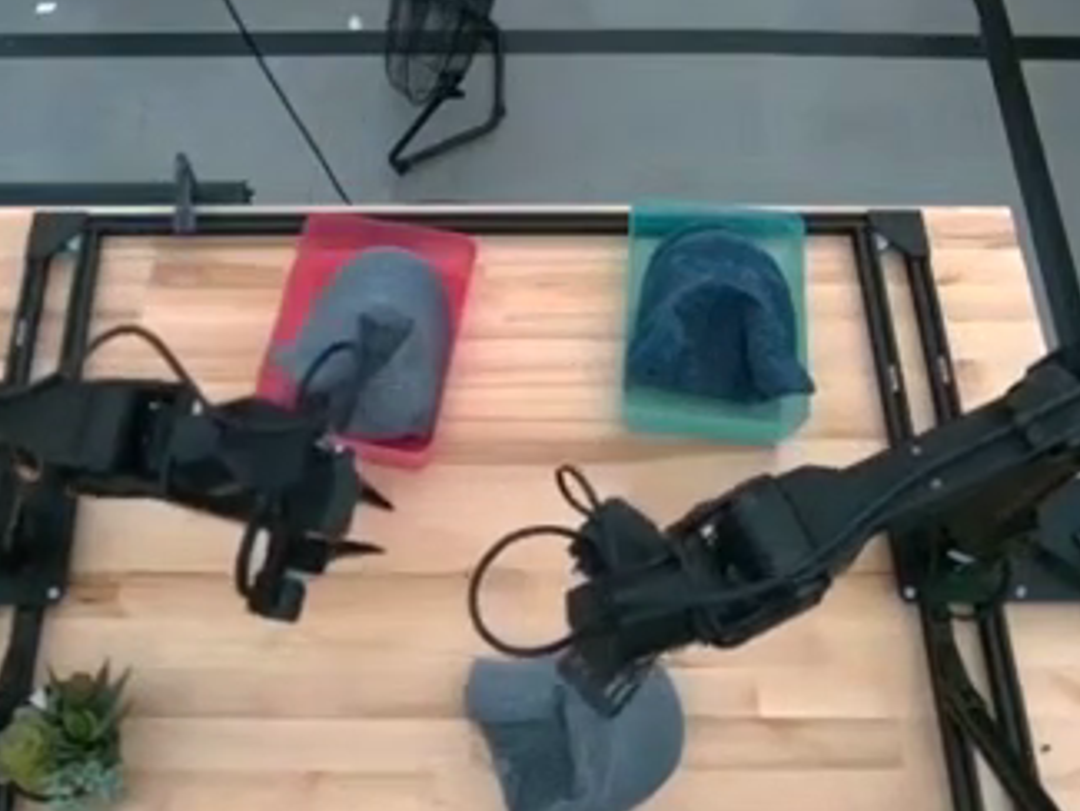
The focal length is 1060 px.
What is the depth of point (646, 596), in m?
0.64
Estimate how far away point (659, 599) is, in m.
0.64
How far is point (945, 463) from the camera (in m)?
0.62
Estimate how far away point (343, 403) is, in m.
0.82
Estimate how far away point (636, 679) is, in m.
0.74
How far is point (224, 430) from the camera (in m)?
0.69
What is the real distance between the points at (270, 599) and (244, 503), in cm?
7.7
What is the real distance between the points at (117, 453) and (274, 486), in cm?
11.9
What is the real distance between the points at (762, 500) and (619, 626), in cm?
11.3
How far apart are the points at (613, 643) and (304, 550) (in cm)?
26.9
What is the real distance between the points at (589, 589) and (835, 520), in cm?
15.3
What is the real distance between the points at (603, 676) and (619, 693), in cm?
1.6
